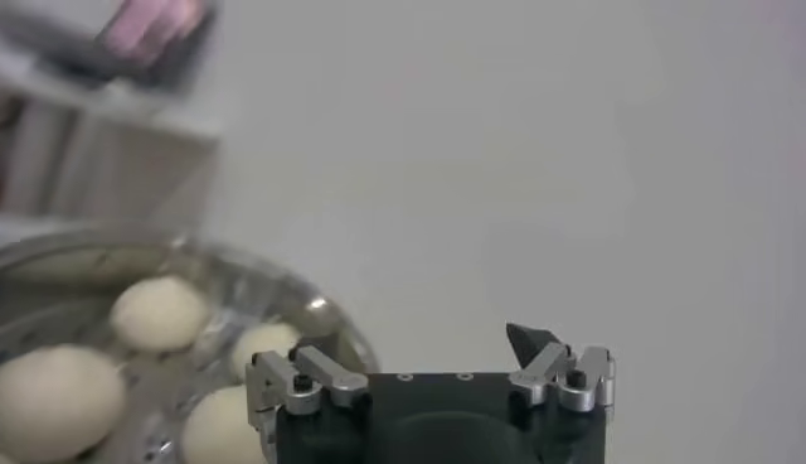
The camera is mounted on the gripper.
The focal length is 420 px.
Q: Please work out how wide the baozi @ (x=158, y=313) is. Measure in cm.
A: Best guess: 7.4 centimetres.
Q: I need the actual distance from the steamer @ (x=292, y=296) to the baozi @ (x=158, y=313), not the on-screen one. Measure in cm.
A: It comes to 12.6 centimetres.
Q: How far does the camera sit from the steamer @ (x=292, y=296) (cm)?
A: Somewhere near 44.4 centimetres.
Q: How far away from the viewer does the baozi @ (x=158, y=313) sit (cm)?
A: 36.9 centimetres from the camera.
